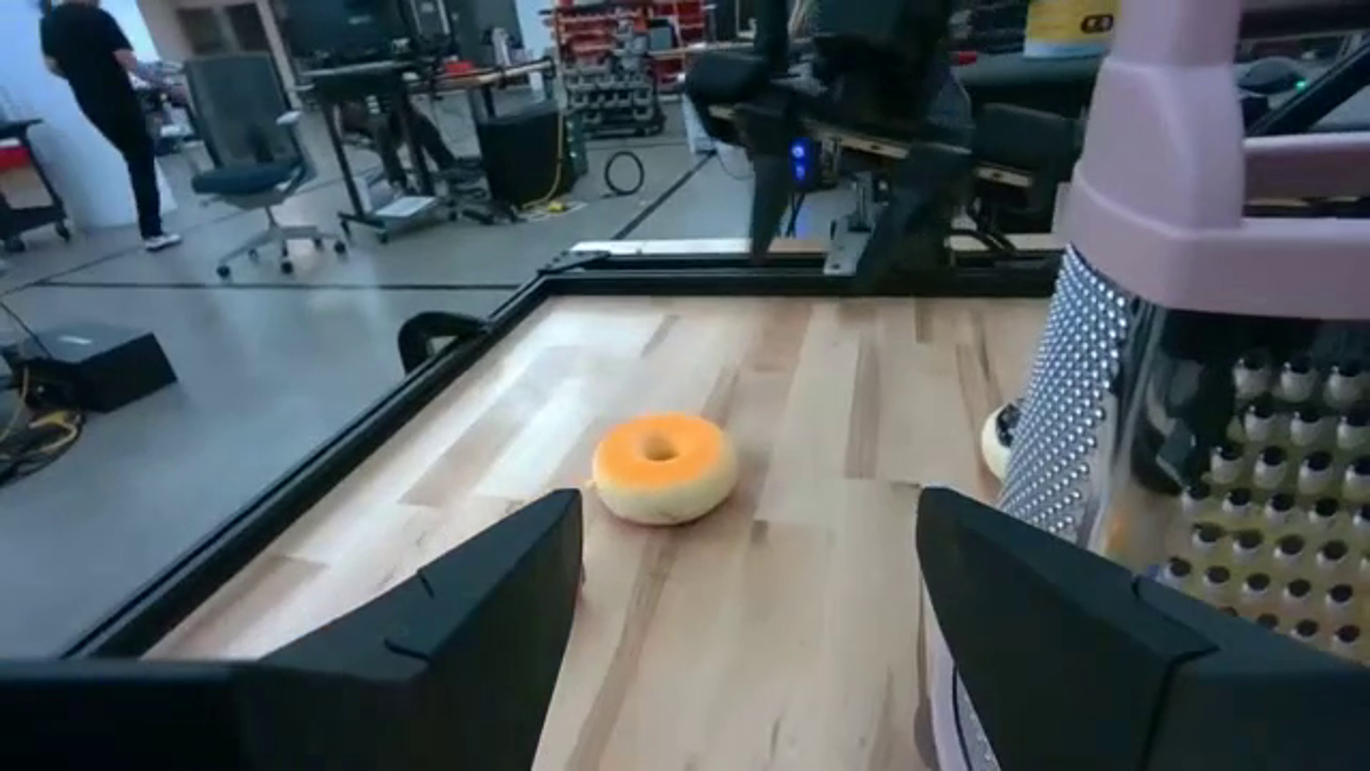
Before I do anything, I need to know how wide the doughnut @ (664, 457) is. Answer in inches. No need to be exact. roughly 3 in
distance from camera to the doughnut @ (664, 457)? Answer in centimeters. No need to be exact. roughly 41 cm
